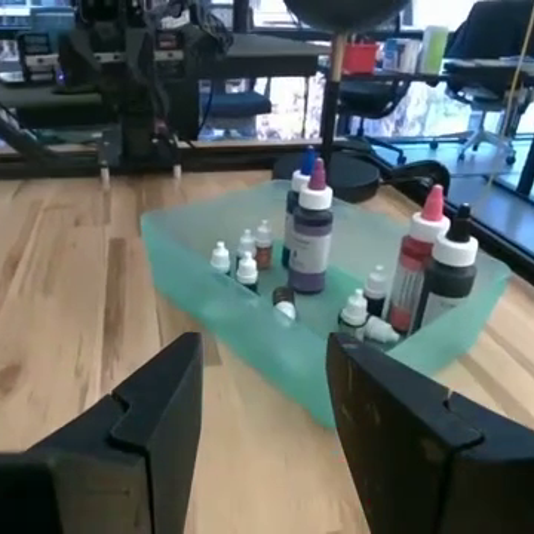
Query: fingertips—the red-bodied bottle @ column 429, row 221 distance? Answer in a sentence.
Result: Distance is 29.0 cm.
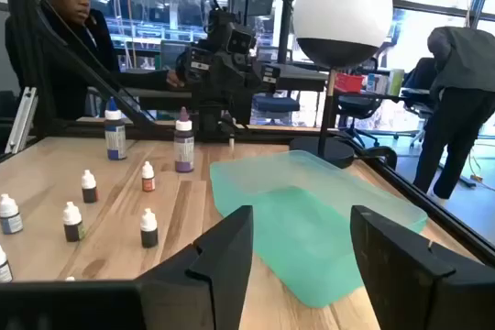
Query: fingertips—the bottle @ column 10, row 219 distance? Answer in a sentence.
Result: Distance is 40.5 cm.
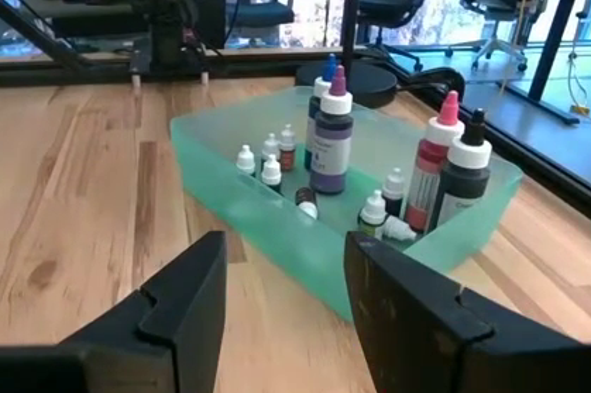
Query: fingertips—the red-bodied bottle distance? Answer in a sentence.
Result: Distance is 28.6 cm.
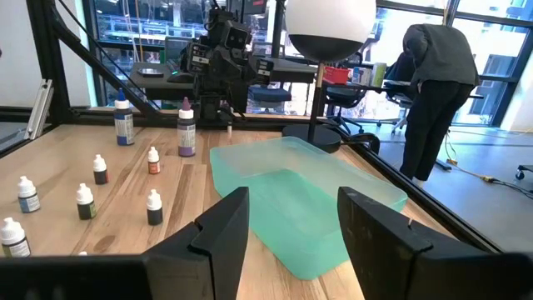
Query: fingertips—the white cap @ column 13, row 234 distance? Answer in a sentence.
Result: Distance is 32.3 cm.
